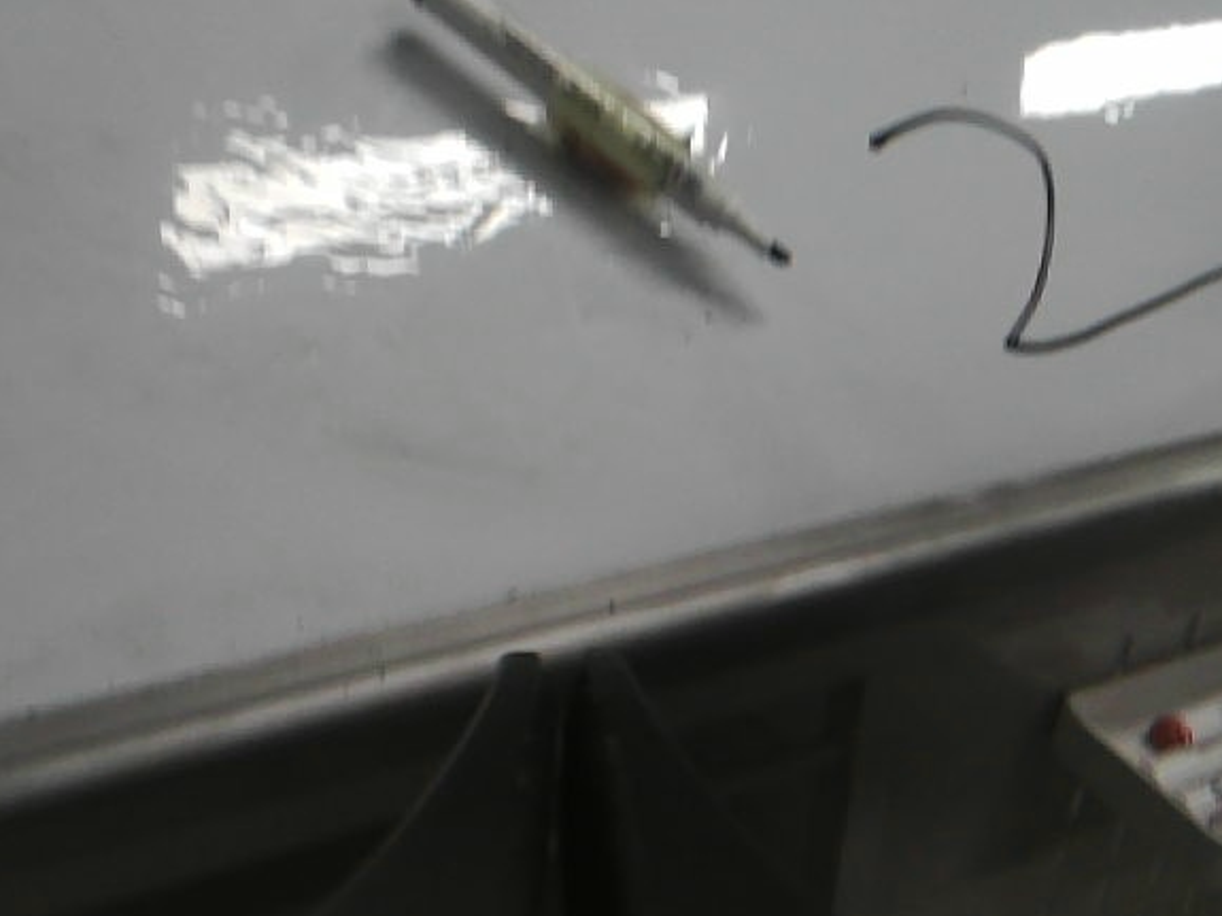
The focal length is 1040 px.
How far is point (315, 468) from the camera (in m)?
0.258
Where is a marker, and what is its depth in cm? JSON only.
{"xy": [598, 120], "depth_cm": 28.9}
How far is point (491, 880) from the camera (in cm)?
7.1
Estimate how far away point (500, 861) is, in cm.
7.3
